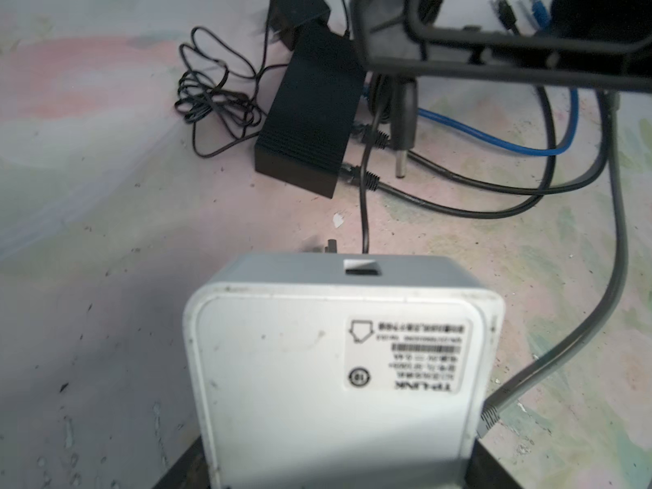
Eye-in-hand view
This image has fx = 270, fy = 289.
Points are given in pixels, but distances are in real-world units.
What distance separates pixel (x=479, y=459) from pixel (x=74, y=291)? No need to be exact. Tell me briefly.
233 millimetres
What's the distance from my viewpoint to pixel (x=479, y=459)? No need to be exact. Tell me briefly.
61 millimetres from the camera.
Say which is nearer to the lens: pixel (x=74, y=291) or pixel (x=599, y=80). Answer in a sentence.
The closer one is pixel (x=599, y=80).
